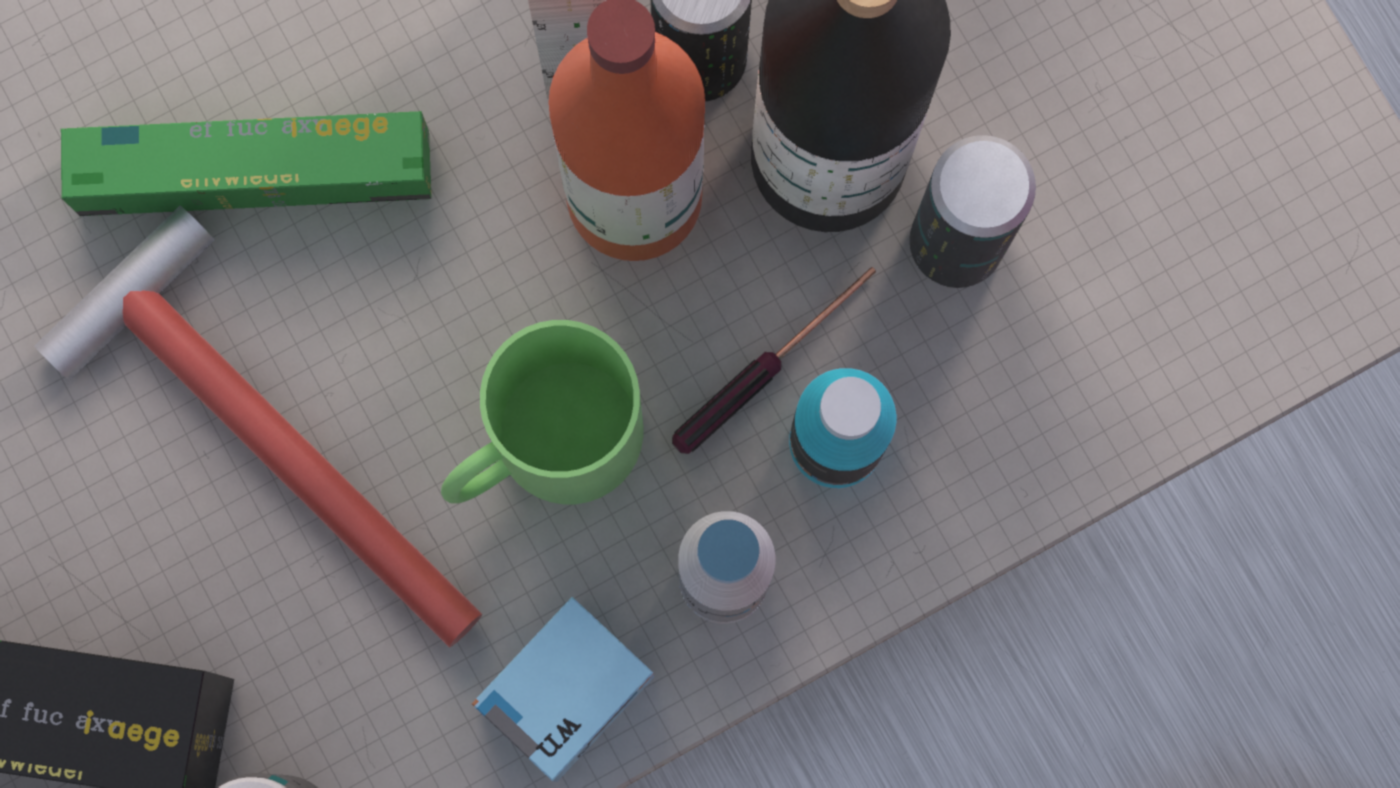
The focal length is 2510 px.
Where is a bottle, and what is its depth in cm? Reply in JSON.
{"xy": [842, 427], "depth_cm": 125.6}
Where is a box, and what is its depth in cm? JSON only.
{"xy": [246, 163], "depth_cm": 135.8}
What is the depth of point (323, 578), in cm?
136.5
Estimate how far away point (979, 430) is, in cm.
138.0
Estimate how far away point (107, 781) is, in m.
1.26
